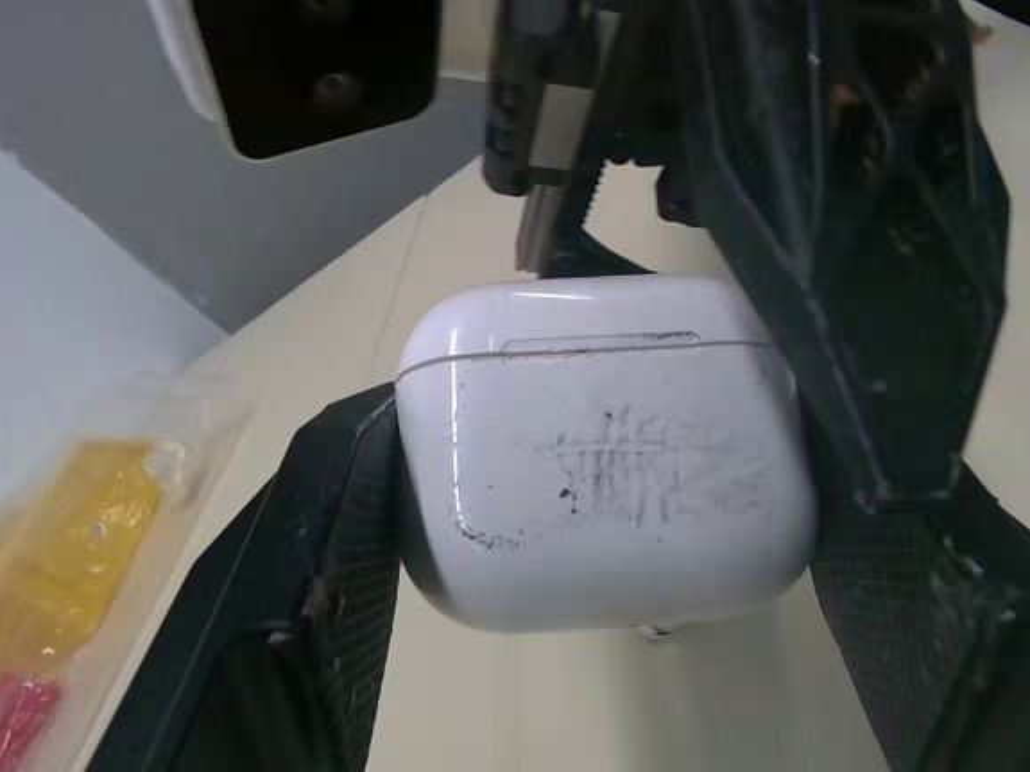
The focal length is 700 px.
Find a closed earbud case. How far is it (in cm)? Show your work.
Position in the image: (604, 450)
Edges: (407, 465), (802, 448)
Apparent span = √((802 − 407)² + (465 − 448)²) = 395 px
Actual span ≈ 4.6 cm
Distance from the camera = focal length × actual span / apparent span = 700 × 4.6 / 395 = 8.2 cm
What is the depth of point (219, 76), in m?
0.105
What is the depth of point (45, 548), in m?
0.431
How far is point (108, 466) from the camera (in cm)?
50.3
